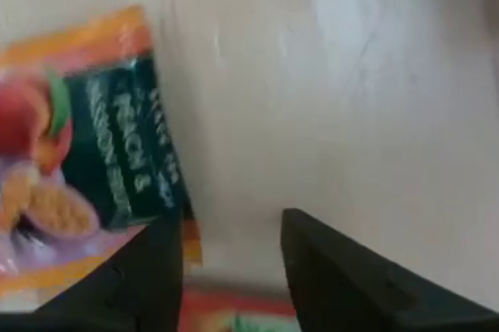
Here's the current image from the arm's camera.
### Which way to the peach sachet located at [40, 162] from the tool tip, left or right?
left

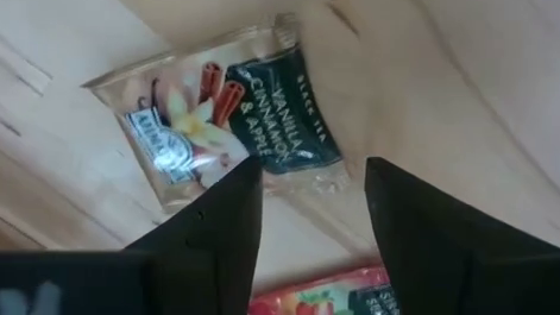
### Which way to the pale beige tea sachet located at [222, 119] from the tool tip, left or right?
left

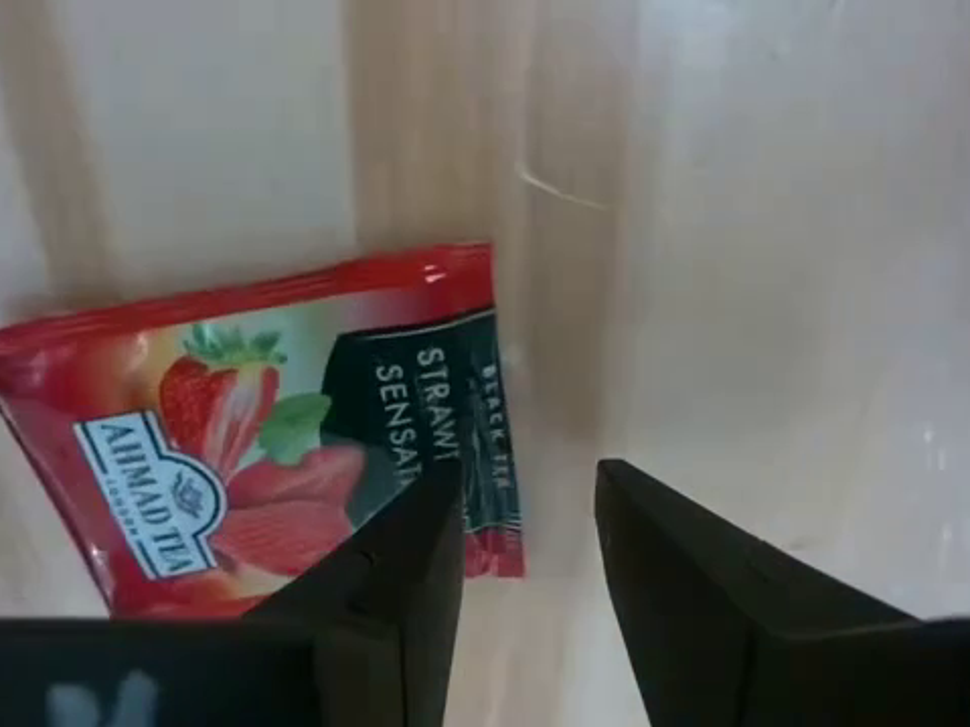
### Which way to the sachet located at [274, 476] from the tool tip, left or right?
left

